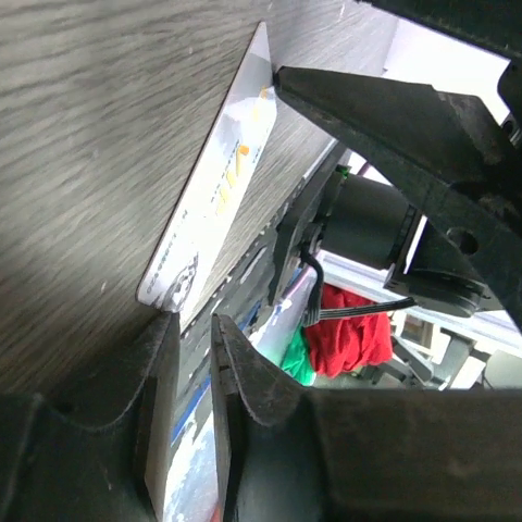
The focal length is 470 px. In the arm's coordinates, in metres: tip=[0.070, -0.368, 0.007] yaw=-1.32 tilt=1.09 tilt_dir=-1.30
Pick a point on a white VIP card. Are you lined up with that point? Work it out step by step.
White VIP card: pixel (188, 249)
Going straight down, the gripper lands at: (172, 312)
Offset right in the picture ~ 0.013 m
Offset up in the picture ~ 0.017 m
Picture right, in the arm's axes = (cos(yaw), sin(yaw)) = (cos(-1.32), sin(-1.32)) = (0.248, -0.969)
Picture up, in the arm's axes = (-sin(yaw), cos(yaw)) = (0.969, 0.248)
Move = offset right * picture right + offset up * picture up = 0.013 * (0.248, -0.969) + 0.017 * (0.969, 0.248) = (0.020, -0.008) m
Target = tip + move = (0.070, -0.368) + (0.020, -0.008) = (0.090, -0.376) m
Length of the move = sqrt(0.020**2 + (-0.008)**2) = 0.022 m
Lined up (within 0.02 m)? 0.022 >= 0.02, so no
